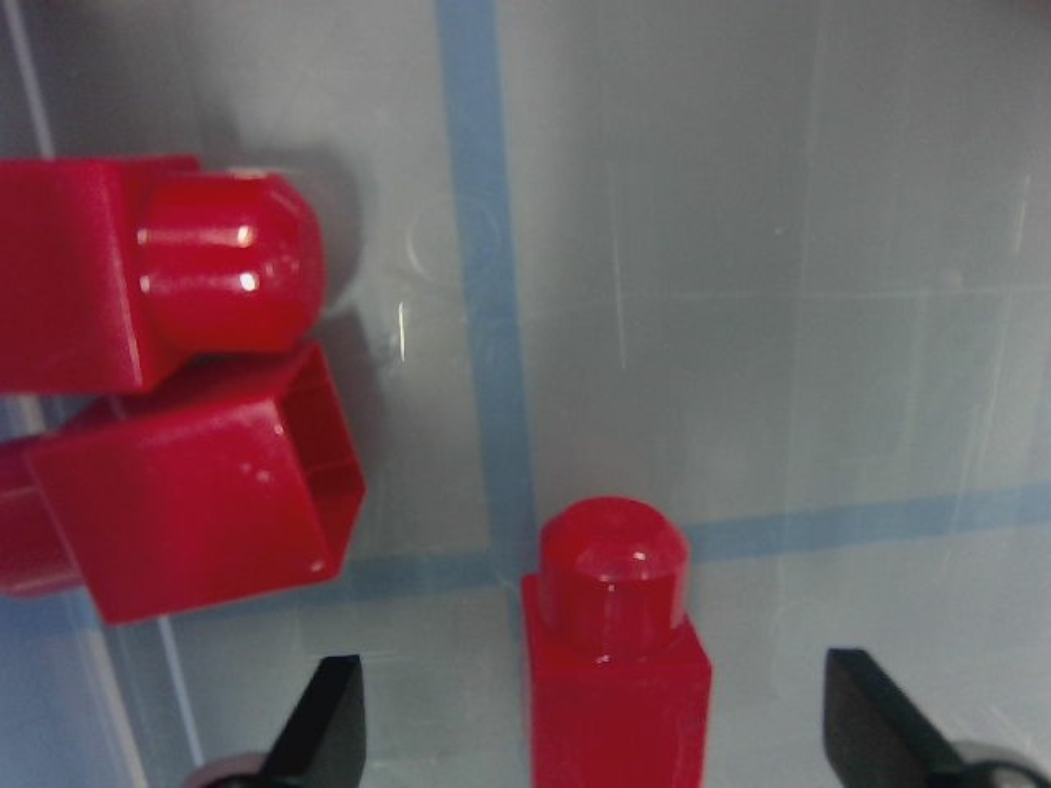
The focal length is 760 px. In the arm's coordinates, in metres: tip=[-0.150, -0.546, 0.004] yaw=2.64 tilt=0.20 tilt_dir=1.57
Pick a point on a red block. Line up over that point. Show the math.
Red block: pixel (618, 649)
Going straight down, the gripper lands at: (588, 670)
Error right in the image ~ 0.001 m
Error up in the image ~ 0.021 m
Image right, in the arm's axes = (cos(yaw), sin(yaw)) = (cos(2.64), sin(2.64)) = (-0.877, 0.481)
Image up, in the arm's axes = (-sin(yaw), cos(yaw)) = (-0.481, -0.877)
Move = error right * image right + error up * image up = 0.001 * (-0.877, 0.481) + 0.021 * (-0.481, -0.877) = (-0.011, -0.018) m
New position = tip + move = (-0.150, -0.546) + (-0.011, -0.018) = (-0.161, -0.564) m
Length of the move = sqrt((-0.011)**2 + (-0.018)**2) = 0.021 m
Lined up already (within 0.02 m)? 0.021 >= 0.02, so no
